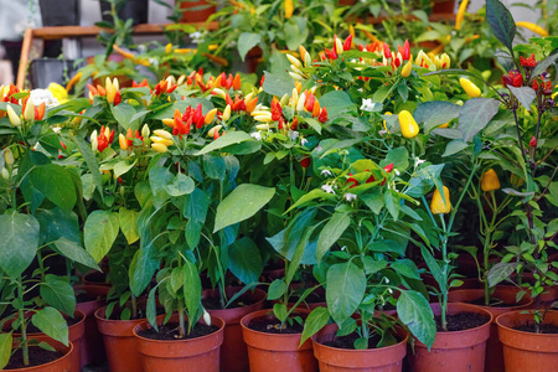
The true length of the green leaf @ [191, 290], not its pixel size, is 0.3 feet.
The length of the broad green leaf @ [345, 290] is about 0.3 feet.
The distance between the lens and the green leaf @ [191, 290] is 4.6 feet.
